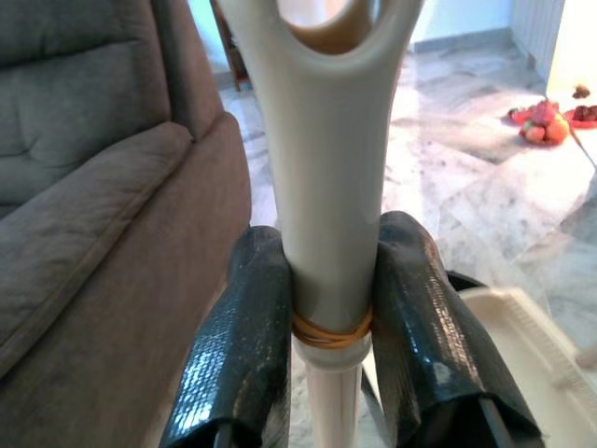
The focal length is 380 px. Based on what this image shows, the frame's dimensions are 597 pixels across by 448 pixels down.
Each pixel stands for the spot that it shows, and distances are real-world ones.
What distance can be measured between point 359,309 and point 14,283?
60.6cm

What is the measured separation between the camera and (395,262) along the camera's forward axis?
76 mm

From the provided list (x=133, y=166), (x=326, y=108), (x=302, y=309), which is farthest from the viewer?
(x=133, y=166)

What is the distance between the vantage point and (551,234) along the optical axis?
3.746ft

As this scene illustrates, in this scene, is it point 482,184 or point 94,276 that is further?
point 482,184

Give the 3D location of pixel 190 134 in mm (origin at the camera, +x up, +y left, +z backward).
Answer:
(219, 284, -958)

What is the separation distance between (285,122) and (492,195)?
4.745ft

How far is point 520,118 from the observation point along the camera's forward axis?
1.634 meters

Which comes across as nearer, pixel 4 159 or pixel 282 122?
pixel 282 122

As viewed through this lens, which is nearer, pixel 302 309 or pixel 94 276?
pixel 302 309

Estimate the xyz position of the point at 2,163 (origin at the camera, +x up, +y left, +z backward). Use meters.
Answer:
(0.148, 0.767, -0.966)

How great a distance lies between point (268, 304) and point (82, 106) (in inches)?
38.05

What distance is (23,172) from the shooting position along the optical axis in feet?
3.110

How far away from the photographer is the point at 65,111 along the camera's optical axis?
0.863m

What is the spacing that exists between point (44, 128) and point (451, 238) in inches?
45.78

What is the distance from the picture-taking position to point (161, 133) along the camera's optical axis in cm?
88.3

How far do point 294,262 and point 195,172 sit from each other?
907 mm

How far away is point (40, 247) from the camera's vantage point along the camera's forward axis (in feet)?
1.903

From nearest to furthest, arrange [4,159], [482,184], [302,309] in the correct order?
[302,309] → [4,159] → [482,184]

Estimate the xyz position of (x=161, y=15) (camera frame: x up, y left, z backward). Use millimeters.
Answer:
(492, 338, -905)

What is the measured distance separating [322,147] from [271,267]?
28 millimetres

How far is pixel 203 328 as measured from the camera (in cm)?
6.6

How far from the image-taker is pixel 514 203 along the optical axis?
1283 mm
